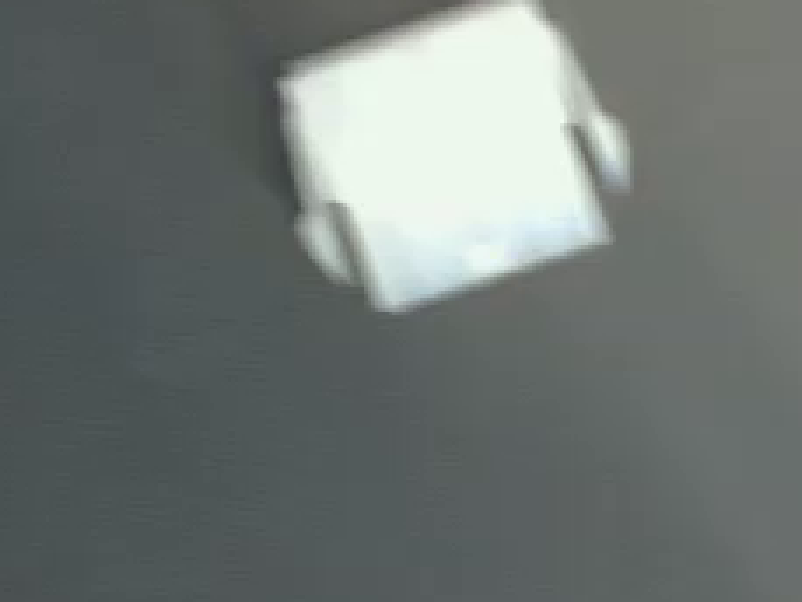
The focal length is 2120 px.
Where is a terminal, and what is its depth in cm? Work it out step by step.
Pixel: (443, 155)
Opposite edges: (294, 207), (595, 102)
Size in the image = sqrt((595 - 294)**2 + (207 - 102)**2) = 319 px
Real size ~ 3.1 cm
Distance = focal length * real size / size in the image = 2120 * 3.1 / 319 = 20.6 cm
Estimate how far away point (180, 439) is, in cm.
21.6
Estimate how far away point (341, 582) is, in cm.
21.9
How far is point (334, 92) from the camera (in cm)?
19.7
